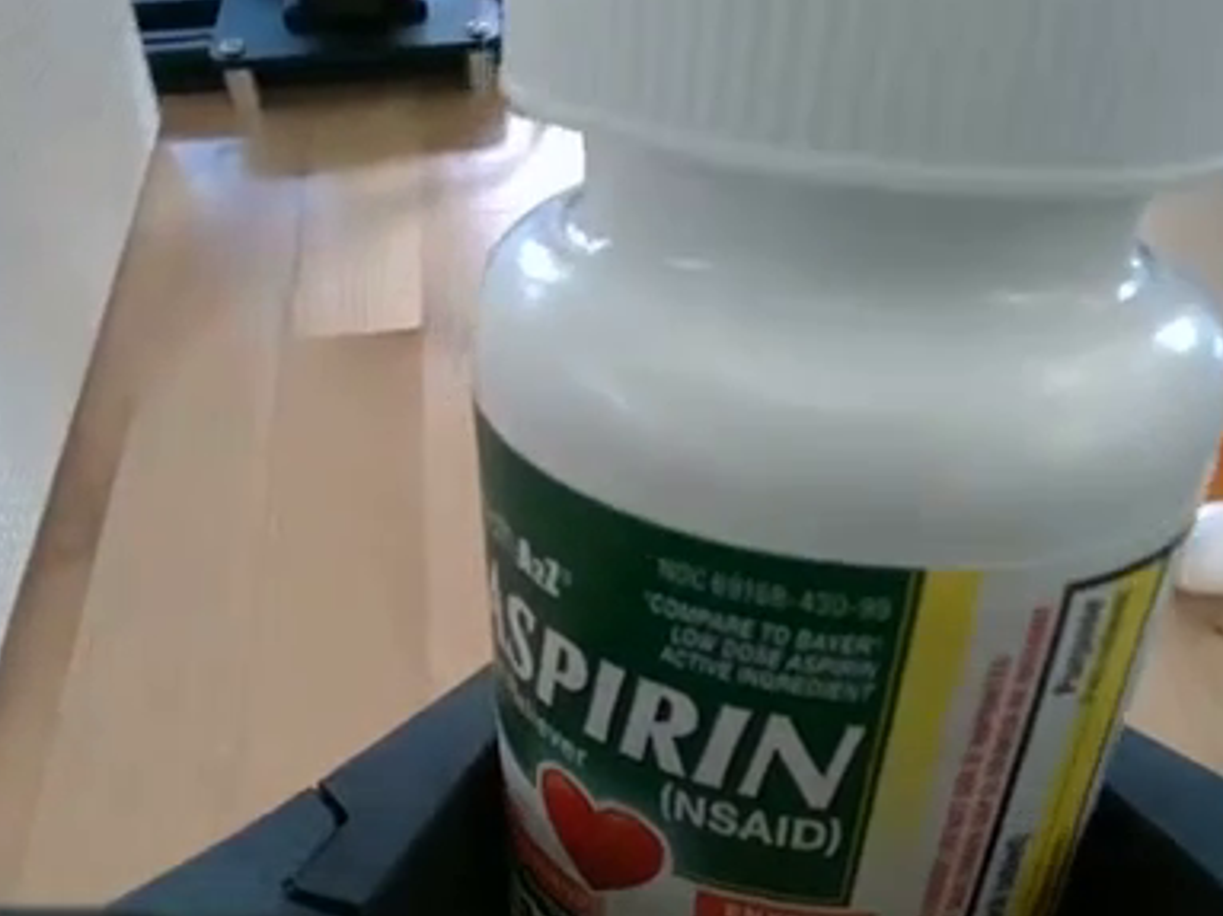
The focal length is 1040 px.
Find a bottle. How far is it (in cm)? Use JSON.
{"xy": [850, 365], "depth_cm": 5.4}
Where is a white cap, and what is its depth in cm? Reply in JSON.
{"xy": [914, 68], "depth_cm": 4.7}
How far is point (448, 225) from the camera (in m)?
0.40
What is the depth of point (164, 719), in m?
0.26
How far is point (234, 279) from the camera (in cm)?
37.7
